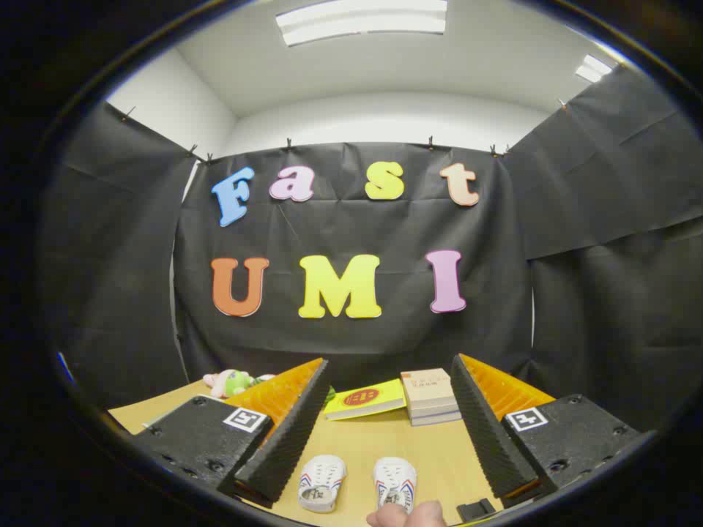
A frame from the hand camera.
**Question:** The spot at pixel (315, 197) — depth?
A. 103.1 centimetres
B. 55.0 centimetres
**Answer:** A

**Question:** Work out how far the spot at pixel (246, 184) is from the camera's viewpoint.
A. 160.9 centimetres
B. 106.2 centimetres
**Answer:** B

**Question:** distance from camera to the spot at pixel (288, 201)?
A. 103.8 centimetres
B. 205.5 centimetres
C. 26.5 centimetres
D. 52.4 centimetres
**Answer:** A

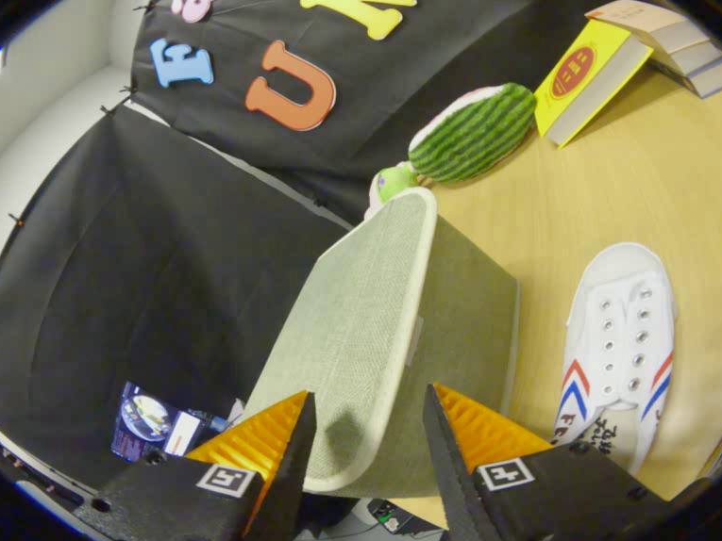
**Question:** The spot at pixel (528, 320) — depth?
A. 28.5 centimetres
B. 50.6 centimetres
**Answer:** A

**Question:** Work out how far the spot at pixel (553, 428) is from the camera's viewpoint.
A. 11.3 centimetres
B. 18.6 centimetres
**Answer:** B

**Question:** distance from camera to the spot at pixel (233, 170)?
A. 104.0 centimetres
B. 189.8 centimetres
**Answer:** A

